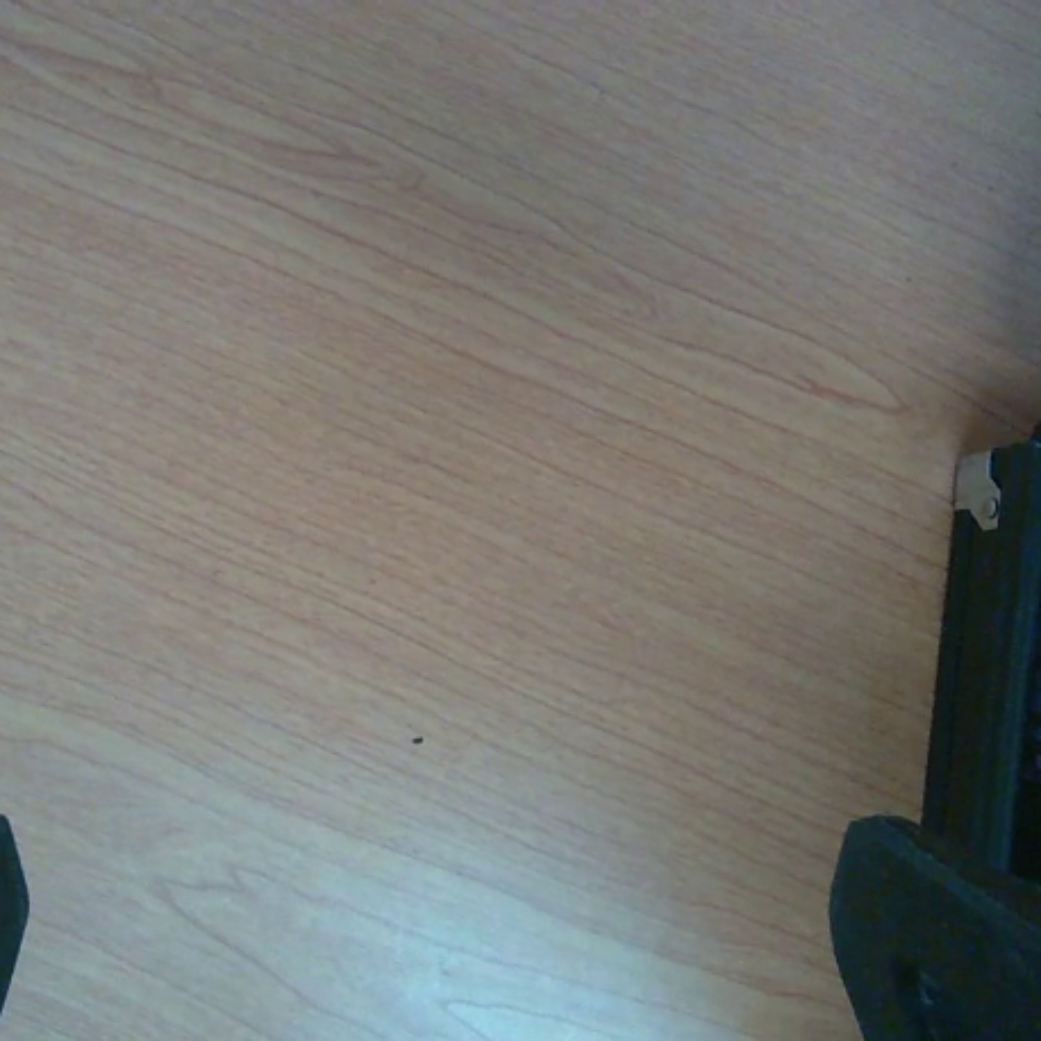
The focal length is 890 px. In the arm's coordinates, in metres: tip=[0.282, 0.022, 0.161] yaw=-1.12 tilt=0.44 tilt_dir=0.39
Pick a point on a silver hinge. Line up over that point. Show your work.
Silver hinge: at (978, 494)
Spot straight below the gripper: (413, 682)
Offset right in the image ≈ 0.150 m
Offset up in the image ≈ 0.051 m
Image right, in the arm's axes = (cos(yaw), sin(yaw)) = (cos(-1.12), sin(-1.12)) = (0.436, -0.900)
Image up, in the arm's axes = (-sin(yaw), cos(yaw)) = (0.900, 0.436)
Move = offset right × image right + offset up × image up = 0.150 × (0.436, -0.900) + 0.051 × (0.900, 0.436) = (0.111, -0.113) m
New position = tip + move = (0.282, 0.022) + (0.111, -0.113) = (0.393, -0.091) m
Length of the move = √(0.111² + (-0.113)²) = 0.158 m
Lined up before moving (within 0.02 m)? 0.158 ≥ 0.02, so no
